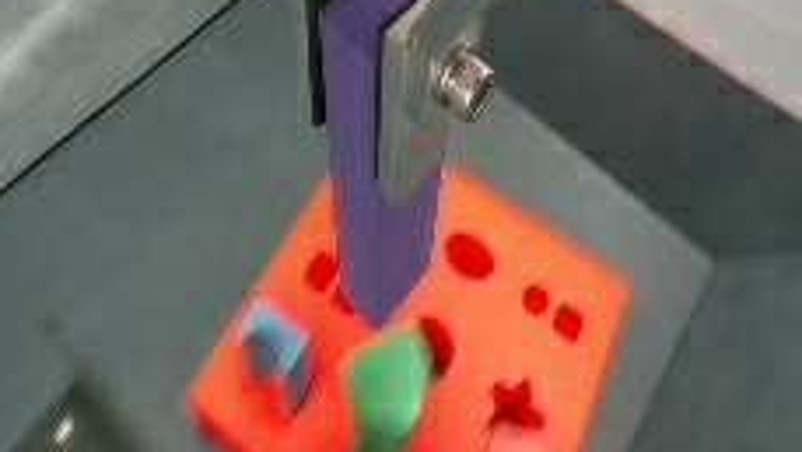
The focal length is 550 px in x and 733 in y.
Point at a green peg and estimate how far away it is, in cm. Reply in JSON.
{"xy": [383, 401], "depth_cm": 25.7}
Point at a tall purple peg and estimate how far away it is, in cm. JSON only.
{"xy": [372, 173], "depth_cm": 16.4}
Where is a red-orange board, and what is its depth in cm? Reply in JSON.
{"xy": [551, 366], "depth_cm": 37.6}
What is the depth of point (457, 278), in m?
0.403
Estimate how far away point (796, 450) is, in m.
0.324
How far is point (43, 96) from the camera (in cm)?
50.0
